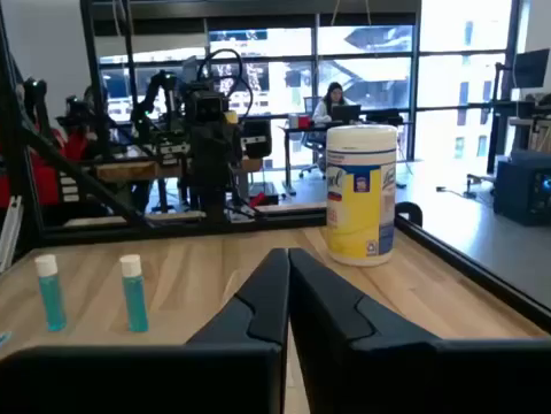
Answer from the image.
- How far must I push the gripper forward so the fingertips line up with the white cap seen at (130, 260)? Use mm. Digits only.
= 281
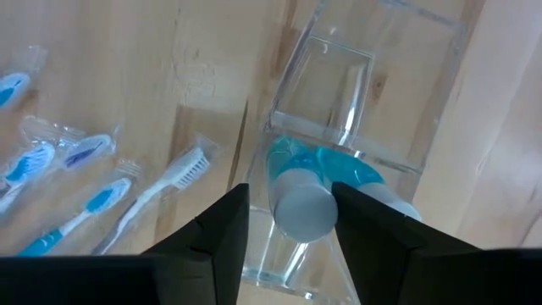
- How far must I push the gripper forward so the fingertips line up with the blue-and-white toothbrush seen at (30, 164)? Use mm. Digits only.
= 53
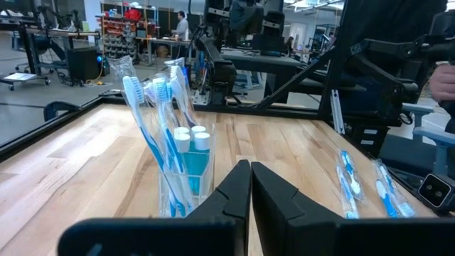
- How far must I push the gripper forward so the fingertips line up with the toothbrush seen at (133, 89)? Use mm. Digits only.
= 137
